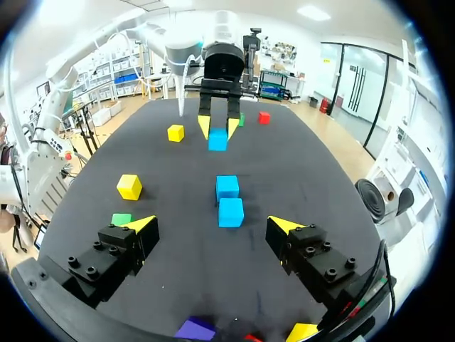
Q1. More than 0.068 m wide: is that true of the small blue cube at x=231, y=215?
(1) No (2) Yes
A1. 1

Q2. How far into the scene is the yellow cube at x=129, y=187, counting from the camera?
(1) 0.20 m (2) 0.34 m (3) 0.12 m (4) 0.59 m
A2. 1

Q3. Report the point-to-point distance between the yellow cube at x=129, y=187 and the small blue cube at x=231, y=215.
(1) 0.29 m (2) 0.55 m (3) 0.16 m
A3. 3

